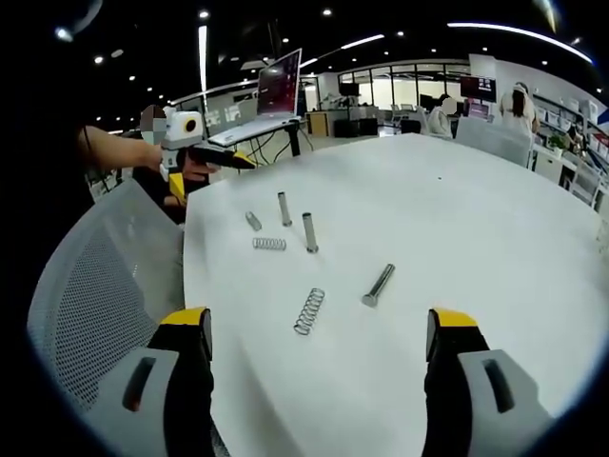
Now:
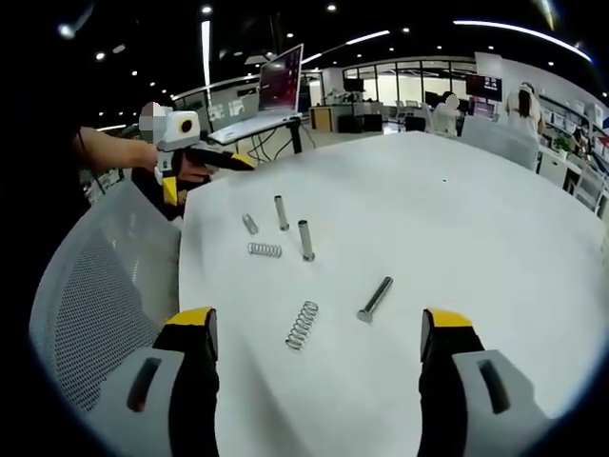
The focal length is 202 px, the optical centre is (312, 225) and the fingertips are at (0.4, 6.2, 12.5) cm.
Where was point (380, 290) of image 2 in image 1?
[383, 276]
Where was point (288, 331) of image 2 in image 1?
[296, 317]
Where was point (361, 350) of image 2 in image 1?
[367, 334]
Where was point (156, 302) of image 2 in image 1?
[159, 298]
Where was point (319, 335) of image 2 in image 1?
[324, 322]
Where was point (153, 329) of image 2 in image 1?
[154, 325]
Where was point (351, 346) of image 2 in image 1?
[357, 330]
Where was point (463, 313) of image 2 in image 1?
[468, 313]
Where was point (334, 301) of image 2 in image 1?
[339, 288]
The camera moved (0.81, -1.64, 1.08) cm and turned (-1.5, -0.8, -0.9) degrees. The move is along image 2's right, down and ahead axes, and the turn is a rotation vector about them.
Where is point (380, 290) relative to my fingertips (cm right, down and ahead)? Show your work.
Same point in image 1: (383, 276)
Lens distortion: too large to triangulate
Depth ~ 20.2 cm
Right of the camera ~ 7.3 cm
Down from the camera ~ 7.1 cm
From the fingertips = (right, down, depth) - fingertips = (7.3, 7.1, 20.2) - (0.4, 6.2, 12.5) = (6.9, 0.9, 7.7) cm
Is that point where the fingertips would close? no
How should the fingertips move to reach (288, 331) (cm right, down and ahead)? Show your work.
Same point in image 1: (296, 317)
Lens distortion: too large to triangulate
Depth ~ 18.4 cm
Right of the camera ~ -2.4 cm
Down from the camera ~ 10.8 cm
From the fingertips = (right, down, depth) - fingertips = (-2.4, 10.8, 18.4) - (0.4, 6.2, 12.5) = (-2.8, 4.6, 5.9) cm
Is that point where the fingertips would close? no
